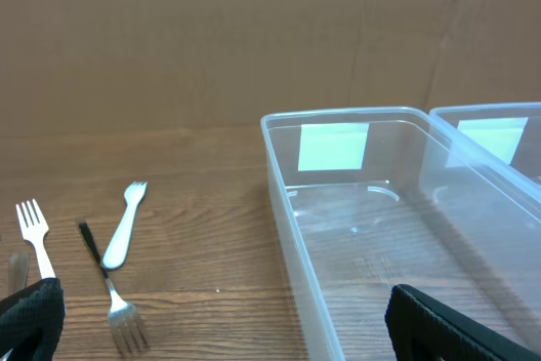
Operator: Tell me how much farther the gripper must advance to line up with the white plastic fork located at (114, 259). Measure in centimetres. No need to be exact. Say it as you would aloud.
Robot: Nineteen centimetres
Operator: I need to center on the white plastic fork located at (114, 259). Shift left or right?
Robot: Left
